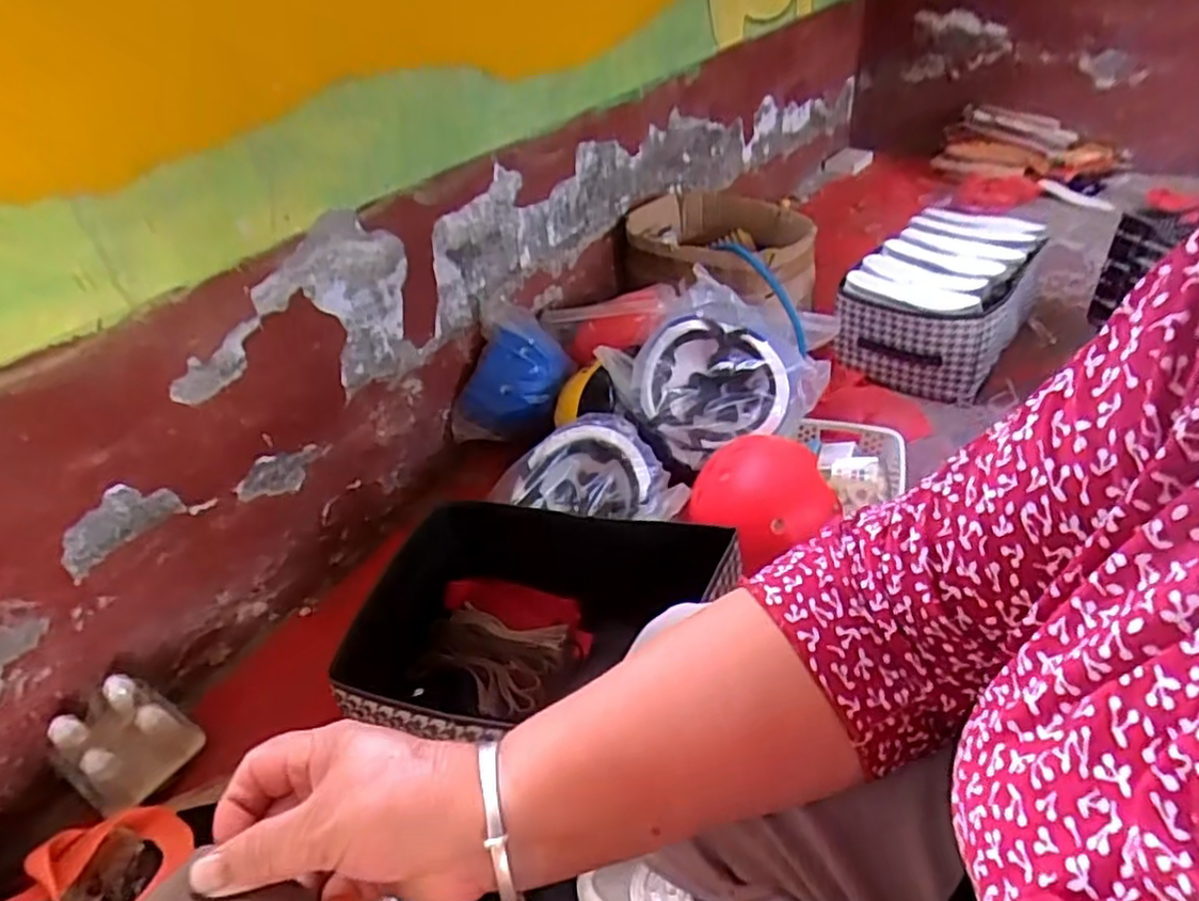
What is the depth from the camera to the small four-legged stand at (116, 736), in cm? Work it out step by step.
Edges: (74, 789), (171, 702)
Actual size across the line of sight ≈ 15.0 cm
Apparent size = √((171 − 74)² + (789 − 702)²) = 130 px
Focal length ≈ 720 px
Depth = focal length × actual size ÷ apparent size = 720 × 15.0 ÷ 130 = 83.1 cm
